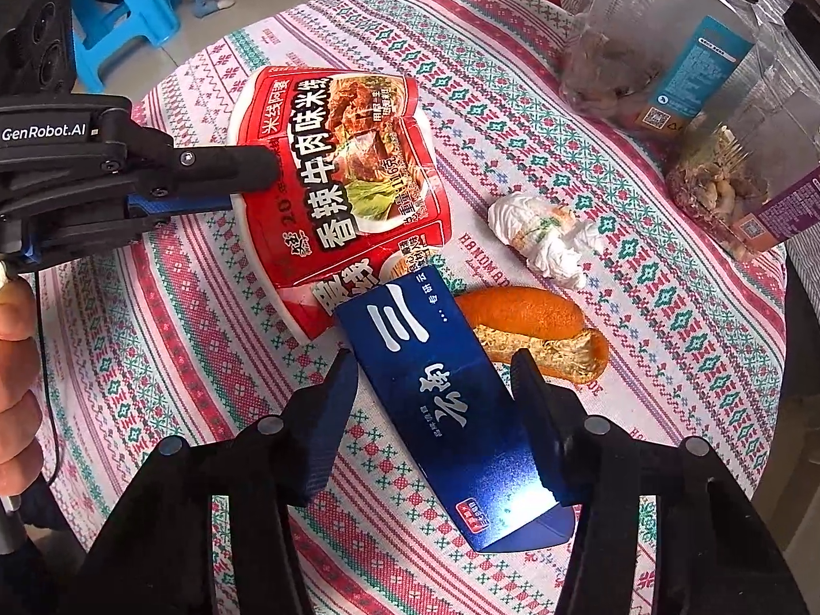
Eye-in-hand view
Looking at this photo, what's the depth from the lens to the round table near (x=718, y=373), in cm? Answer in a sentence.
Along the camera's viewing axis, the round table near (x=718, y=373) is 15.9 cm out.
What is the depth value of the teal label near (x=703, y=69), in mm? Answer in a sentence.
The range from the camera to the teal label near (x=703, y=69) is 132 mm.
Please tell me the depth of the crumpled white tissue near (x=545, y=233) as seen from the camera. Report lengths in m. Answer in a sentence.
From the viewpoint of this photo, the crumpled white tissue near (x=545, y=233) is 0.160 m away.
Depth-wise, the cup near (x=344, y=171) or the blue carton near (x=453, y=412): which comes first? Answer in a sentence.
Between the cup near (x=344, y=171) and the blue carton near (x=453, y=412), the one closer to the camera is the blue carton.
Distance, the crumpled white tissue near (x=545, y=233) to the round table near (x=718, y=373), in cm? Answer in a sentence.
As the crow flies, the crumpled white tissue near (x=545, y=233) to the round table near (x=718, y=373) is 14.5 cm.
